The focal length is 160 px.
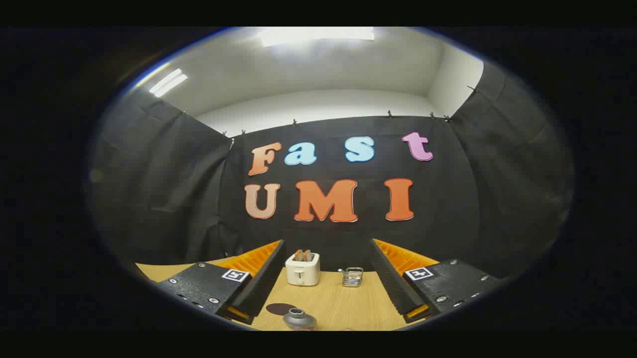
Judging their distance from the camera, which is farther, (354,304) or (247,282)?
(354,304)

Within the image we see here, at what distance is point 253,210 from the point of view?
1.089 m

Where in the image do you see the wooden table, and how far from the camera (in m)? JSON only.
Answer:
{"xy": [343, 303], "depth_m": 0.483}

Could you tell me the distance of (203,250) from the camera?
2.632ft

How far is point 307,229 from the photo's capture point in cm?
97.7

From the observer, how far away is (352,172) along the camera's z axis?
99.8 cm

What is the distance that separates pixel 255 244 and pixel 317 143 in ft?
3.069

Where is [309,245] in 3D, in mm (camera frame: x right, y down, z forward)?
(-85, 431, 950)

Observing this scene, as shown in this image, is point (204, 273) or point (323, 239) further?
point (323, 239)

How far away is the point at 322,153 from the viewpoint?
41.91 inches

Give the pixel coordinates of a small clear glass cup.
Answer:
(352, 277)

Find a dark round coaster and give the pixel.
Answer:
(280, 308)

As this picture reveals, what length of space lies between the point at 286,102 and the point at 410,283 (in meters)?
1.792

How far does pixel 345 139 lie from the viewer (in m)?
1.056

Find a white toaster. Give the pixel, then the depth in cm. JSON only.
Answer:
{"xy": [302, 269], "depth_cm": 65.0}

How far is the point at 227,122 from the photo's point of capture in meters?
1.466

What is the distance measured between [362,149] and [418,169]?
1.309 feet

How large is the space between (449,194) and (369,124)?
31.03 inches

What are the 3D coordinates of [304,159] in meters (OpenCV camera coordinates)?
(-0.125, -0.204, 1.084)

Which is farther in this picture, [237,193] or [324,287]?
[237,193]

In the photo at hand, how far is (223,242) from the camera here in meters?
0.962
